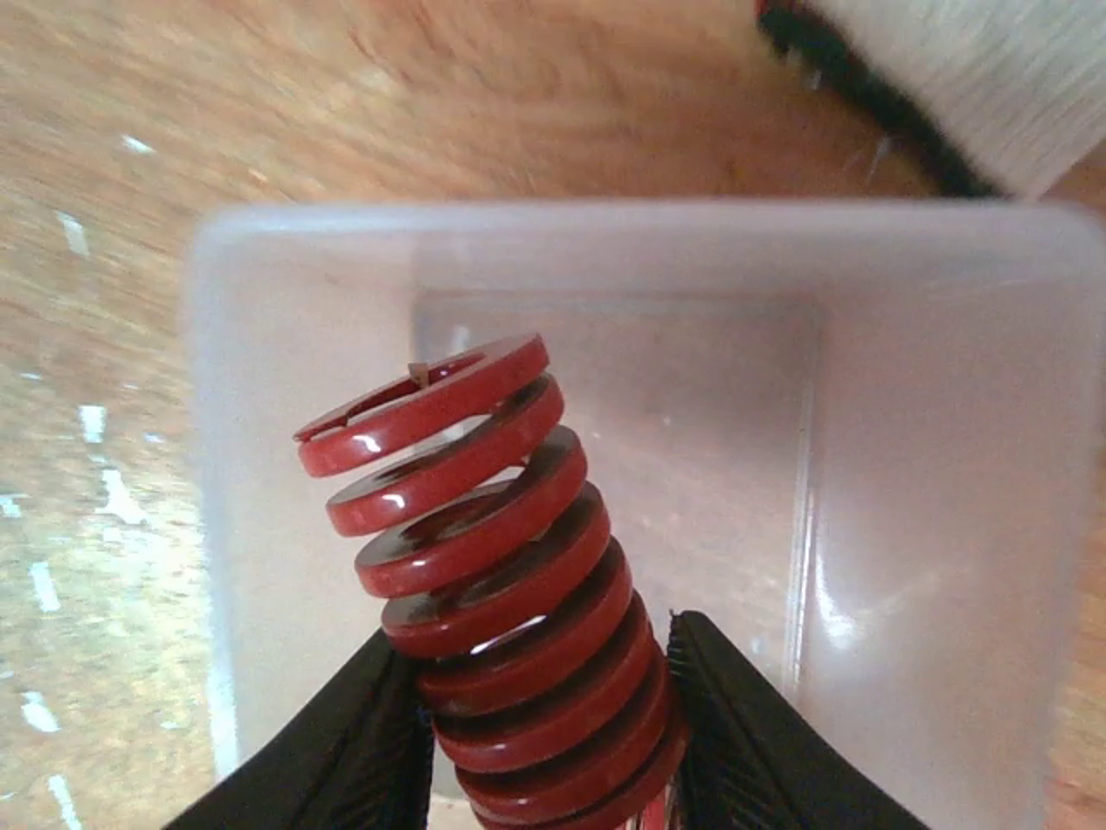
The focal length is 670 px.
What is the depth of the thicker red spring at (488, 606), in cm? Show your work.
Actual size ≈ 2.8 cm
Edge pixels: (394, 643), (623, 555)
Size in the image = sqrt((623 - 394)^2 + (643 - 555)^2) = 245 px
Distance from the camera = focal length * actual size / size in the image = 670 * 2.8 / 245 = 7.7 cm
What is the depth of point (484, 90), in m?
0.143
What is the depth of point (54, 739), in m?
0.177
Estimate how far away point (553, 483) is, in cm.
7.6
